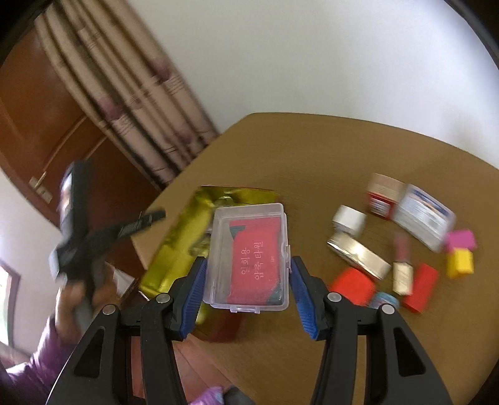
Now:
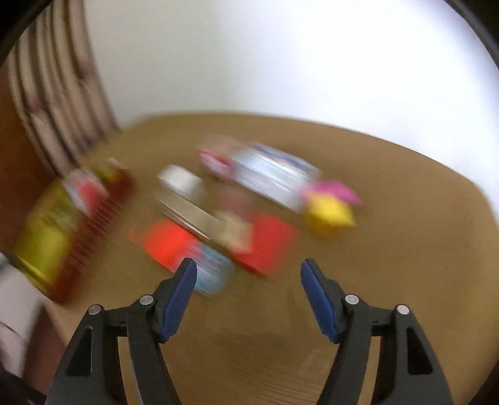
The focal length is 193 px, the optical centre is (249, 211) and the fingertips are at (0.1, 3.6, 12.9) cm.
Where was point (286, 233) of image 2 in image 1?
[435, 278]
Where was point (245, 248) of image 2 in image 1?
[408, 291]
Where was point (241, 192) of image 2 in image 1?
[398, 232]
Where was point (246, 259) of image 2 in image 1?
[407, 300]
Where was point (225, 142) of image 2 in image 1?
[393, 186]
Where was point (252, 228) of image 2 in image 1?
[411, 271]
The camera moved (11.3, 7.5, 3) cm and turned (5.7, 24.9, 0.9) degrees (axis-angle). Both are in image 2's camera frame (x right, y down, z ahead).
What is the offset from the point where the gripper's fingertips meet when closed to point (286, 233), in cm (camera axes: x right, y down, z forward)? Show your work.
In image 1: (435, 278)
Lens distortion: too large to triangulate
Depth ≈ 18.1 cm
Right of the camera = (x - centre x) · depth / focal length = (286 - 249) · 18.1 / 193 = 3.5 cm
Down from the camera = (y - centre y) · depth / focal length = (233 - 211) · 18.1 / 193 = 2.1 cm
From the fingertips = (right, down, depth) - fingertips = (3.5, 2.1, 18.1) - (0.1, 3.6, 12.9) = (3.4, -1.5, 5.2) cm
Between the fingers? no
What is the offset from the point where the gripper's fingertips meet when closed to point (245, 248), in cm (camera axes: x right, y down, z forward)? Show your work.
In image 1: (408, 291)
Lens distortion: too large to triangulate
Depth ≈ 17.3 cm
Right of the camera = (x - centre x) · depth / focal length = (245 - 249) · 17.3 / 193 = -0.4 cm
Down from the camera = (y - centre y) · depth / focal length = (248 - 211) · 17.3 / 193 = 3.3 cm
From the fingertips = (right, down, depth) - fingertips = (-0.4, 3.3, 17.3) - (0.1, 3.6, 12.9) = (-0.5, -0.3, 4.4) cm
Between the fingers? no
